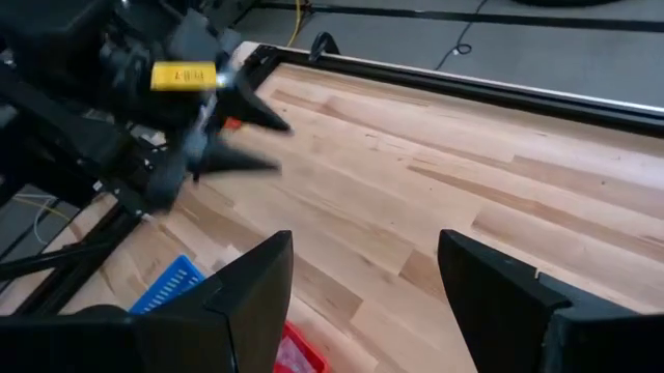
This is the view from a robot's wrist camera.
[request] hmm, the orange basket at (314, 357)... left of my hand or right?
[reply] To reach the orange basket at (314, 357), the hand has to go left.
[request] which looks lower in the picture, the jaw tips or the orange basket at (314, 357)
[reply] In the picture, the orange basket at (314, 357) appears lower than the jaw tips.
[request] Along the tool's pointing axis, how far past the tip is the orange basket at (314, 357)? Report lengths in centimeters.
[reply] Projected onto the approach axis, the distance from the fingertips to the orange basket at (314, 357) comes to 15.0 cm.
